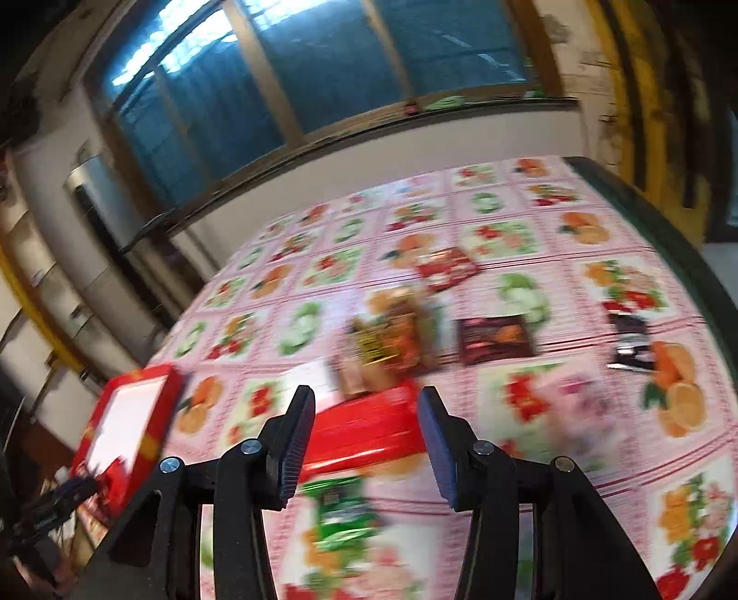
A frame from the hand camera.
- I need to know which is nearer the camera, the red packet seen at (369, 432) or the spot at (402, 163).
- The red packet seen at (369, 432)
- Give the depth of the spot at (520, 448) relative to the camera. Give it in inches.
- 5.9 in
- Give me the range from the camera to the spot at (527, 209). Give it in inches.
- 13.5 in
- Would you say the spot at (152, 252) lies more than 30 in from where the camera is? Yes or no?
- Yes
- Compared to the spot at (444, 543), how much farther from the lens is the spot at (252, 272)? Give it in inches.
- 15.7 in
- Give me the range from the camera to the spot at (280, 380). Give it in inches.
- 11.0 in
